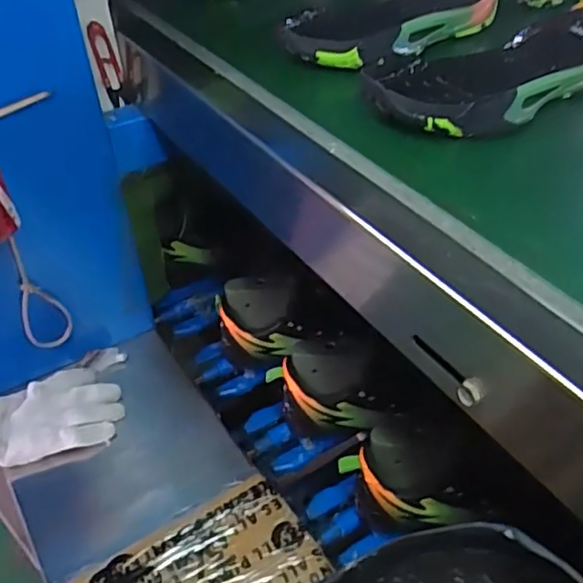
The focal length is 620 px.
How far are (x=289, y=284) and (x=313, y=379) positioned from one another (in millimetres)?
133

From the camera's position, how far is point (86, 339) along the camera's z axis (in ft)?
2.755

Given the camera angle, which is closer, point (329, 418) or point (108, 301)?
point (329, 418)

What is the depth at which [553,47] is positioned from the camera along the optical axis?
0.571m

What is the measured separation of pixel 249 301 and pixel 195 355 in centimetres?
14.2

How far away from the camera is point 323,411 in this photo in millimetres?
715

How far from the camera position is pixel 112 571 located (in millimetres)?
608

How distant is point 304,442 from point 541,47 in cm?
49.8

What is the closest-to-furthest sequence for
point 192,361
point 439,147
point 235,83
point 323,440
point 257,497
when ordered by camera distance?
point 439,147, point 235,83, point 257,497, point 323,440, point 192,361

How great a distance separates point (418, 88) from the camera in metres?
0.520

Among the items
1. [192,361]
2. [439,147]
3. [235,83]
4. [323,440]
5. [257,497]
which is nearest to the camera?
[439,147]

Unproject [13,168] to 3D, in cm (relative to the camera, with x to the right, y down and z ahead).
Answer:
(-32.2, -14.2, 72.9)

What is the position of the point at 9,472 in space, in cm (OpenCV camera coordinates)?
(-32.6, 21.0, 71.7)

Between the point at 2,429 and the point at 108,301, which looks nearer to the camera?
the point at 2,429

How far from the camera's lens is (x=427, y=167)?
0.502m

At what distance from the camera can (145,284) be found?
0.856 metres

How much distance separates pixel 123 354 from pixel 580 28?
0.642m

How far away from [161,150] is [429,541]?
22.55 inches

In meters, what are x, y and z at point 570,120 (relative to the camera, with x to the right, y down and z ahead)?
(0.245, -0.151, 0.539)

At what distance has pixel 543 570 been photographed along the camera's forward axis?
0.696ft

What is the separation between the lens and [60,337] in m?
0.779

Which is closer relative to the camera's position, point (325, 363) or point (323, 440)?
point (325, 363)

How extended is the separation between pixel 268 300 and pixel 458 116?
37.5 cm
